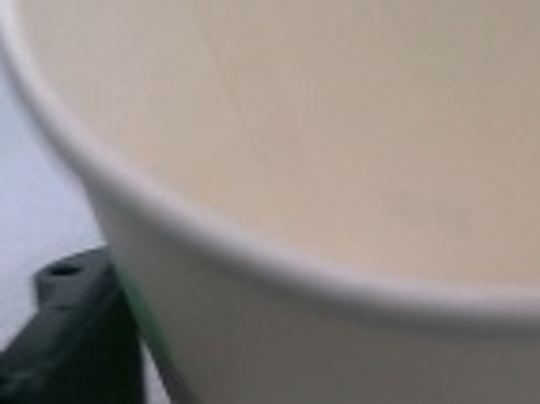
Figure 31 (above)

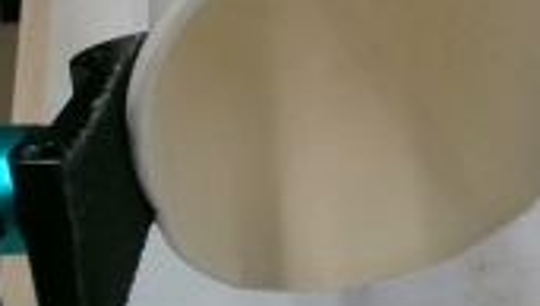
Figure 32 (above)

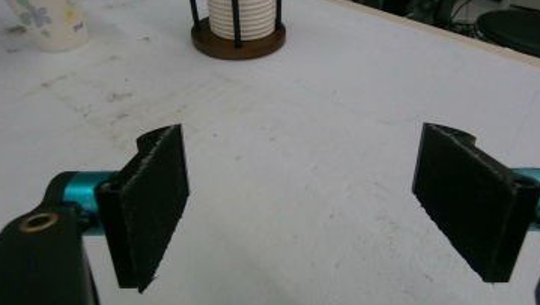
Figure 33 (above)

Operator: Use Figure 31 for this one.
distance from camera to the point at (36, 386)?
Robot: Roughly 2.7 inches.
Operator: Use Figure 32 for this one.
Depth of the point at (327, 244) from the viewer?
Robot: Looks like 4.2 inches.
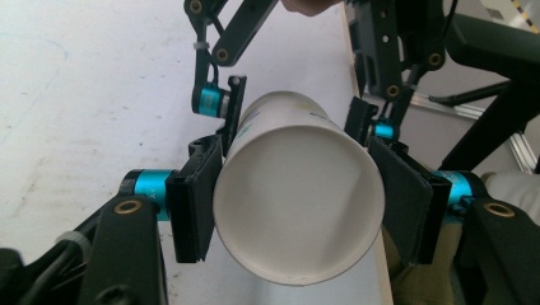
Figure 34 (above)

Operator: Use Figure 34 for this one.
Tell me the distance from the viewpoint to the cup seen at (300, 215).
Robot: Somewhere near 3.3 inches.
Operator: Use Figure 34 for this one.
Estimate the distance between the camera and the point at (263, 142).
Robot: Roughly 3.2 inches.
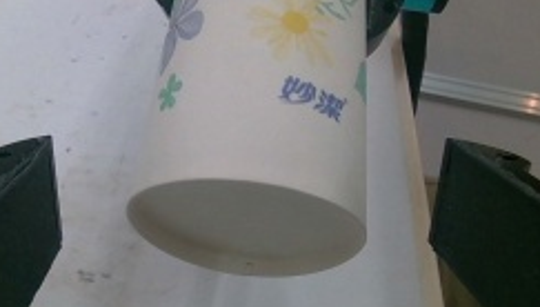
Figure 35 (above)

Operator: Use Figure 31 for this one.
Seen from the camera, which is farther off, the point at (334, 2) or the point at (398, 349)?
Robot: The point at (334, 2), by depth.
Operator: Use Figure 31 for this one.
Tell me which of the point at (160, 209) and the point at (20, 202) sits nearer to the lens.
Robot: The point at (160, 209) is closest.
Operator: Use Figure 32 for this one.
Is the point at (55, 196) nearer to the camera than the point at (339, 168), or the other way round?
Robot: The closer one is the point at (55, 196).
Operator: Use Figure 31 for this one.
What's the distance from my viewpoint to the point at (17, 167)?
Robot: The depth is 6.4 inches.
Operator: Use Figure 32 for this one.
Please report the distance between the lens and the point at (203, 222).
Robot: The point at (203, 222) sits about 3.9 inches away.
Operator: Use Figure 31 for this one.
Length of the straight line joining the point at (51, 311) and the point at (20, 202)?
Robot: Around 3.1 inches, point to point.
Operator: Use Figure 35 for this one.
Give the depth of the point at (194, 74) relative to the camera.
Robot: The camera is 4.0 inches from the point at (194, 74).
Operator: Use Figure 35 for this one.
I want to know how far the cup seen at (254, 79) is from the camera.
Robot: It's 3.8 inches away.
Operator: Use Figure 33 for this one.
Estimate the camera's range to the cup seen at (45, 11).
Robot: Looks like 12.8 inches.
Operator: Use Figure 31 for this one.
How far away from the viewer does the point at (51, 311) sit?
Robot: Looks like 3.3 inches.
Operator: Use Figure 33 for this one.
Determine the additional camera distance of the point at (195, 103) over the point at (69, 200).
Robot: 8.1 inches, approximately.
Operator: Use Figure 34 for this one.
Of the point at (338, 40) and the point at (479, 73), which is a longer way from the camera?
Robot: The farther one is the point at (479, 73).
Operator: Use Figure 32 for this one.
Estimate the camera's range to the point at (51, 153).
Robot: It's roughly 2.9 inches from the lens.
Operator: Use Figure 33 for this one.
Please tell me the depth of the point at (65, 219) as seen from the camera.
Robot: Somewhere near 2.7 inches.
